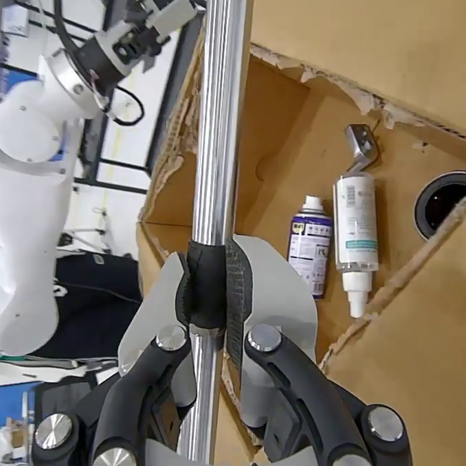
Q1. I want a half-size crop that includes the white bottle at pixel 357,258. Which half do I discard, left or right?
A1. left

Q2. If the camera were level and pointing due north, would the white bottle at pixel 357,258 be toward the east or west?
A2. east

